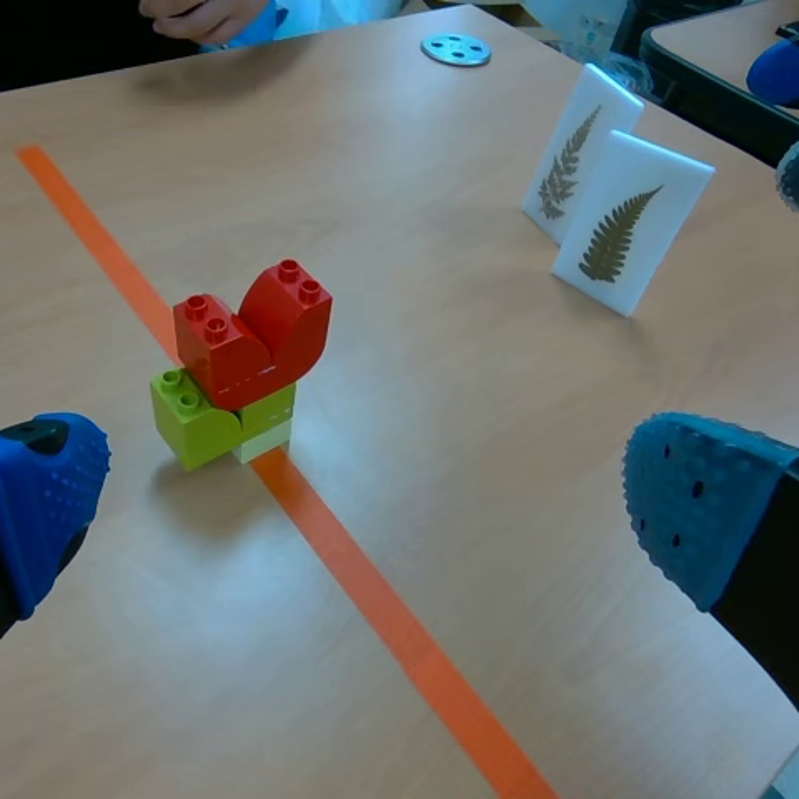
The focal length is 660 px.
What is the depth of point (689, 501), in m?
0.096
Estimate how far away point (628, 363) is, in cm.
40.5
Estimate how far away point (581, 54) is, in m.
1.722
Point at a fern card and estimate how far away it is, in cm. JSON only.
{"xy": [645, 187], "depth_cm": 38.4}
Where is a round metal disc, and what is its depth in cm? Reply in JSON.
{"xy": [451, 49], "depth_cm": 64.4}
